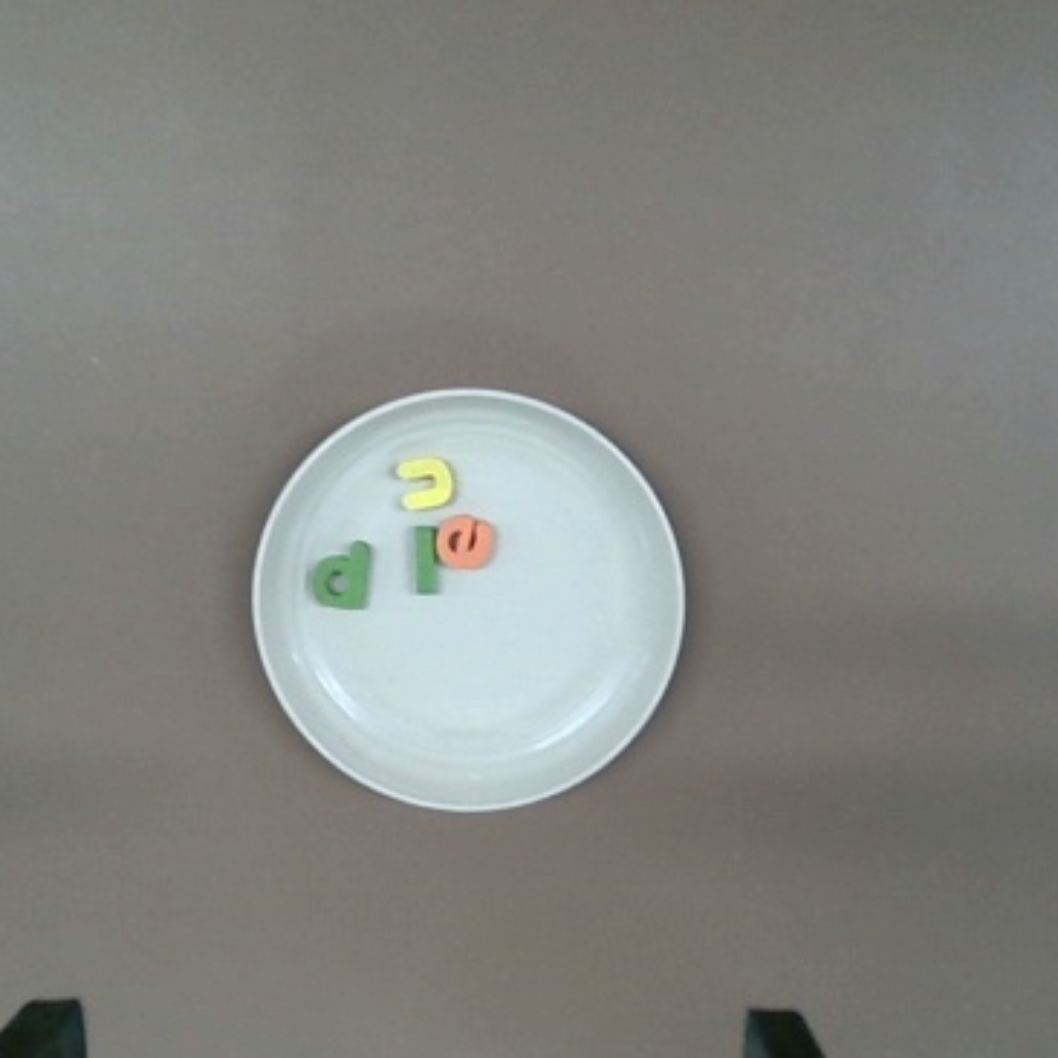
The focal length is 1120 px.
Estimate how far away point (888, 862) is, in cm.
56.3
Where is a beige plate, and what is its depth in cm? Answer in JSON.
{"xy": [524, 712], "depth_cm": 54.5}
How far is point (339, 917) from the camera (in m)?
0.574
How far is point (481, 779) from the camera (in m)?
0.544
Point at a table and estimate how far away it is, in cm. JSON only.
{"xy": [1013, 276], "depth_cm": 50.2}
